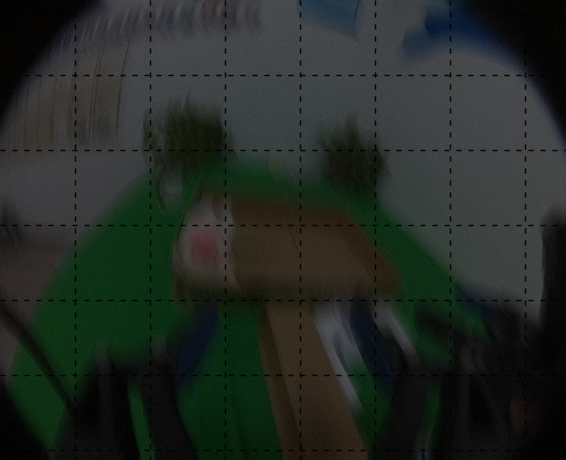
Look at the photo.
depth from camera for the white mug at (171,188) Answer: 54.9 centimetres
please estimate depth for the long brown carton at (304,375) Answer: 20.8 centimetres
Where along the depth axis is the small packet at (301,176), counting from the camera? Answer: 108.0 centimetres
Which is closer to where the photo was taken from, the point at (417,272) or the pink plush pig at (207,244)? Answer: the pink plush pig at (207,244)
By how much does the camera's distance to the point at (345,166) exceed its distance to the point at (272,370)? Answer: 89.0 centimetres
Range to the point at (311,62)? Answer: 93.3 centimetres
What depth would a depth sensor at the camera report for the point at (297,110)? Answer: 110.6 centimetres
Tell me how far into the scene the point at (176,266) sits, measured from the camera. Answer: 29.9 centimetres
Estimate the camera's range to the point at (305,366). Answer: 21.8 centimetres
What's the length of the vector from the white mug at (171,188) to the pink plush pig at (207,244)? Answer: 36.5 centimetres
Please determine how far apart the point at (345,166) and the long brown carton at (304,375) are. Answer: 116.2 centimetres
